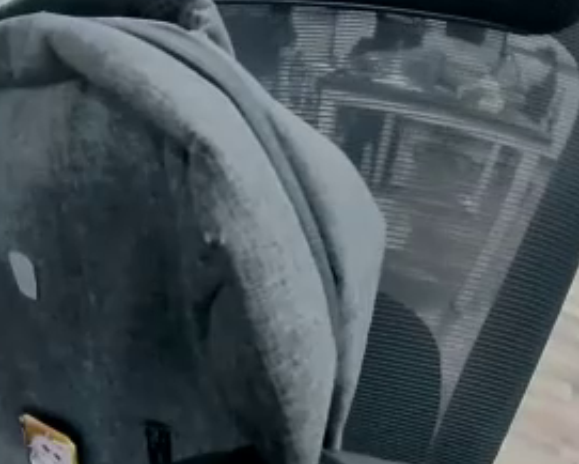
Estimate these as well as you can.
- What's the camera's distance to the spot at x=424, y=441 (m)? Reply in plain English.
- Seen from the camera, the spot at x=424, y=441 lies at a depth of 0.247m.
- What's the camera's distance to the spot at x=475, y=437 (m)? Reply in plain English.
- Seen from the camera, the spot at x=475, y=437 lies at a depth of 0.231m.
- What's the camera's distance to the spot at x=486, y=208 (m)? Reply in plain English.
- Seen from the camera, the spot at x=486, y=208 lies at a depth of 0.233m.
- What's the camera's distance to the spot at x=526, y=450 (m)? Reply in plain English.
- Seen from the camera, the spot at x=526, y=450 lies at a depth of 0.806m.
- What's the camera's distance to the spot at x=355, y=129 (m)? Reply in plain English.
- Seen from the camera, the spot at x=355, y=129 lies at a depth of 0.242m.
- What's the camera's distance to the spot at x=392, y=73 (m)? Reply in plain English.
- Seen from the camera, the spot at x=392, y=73 lies at a depth of 0.234m.
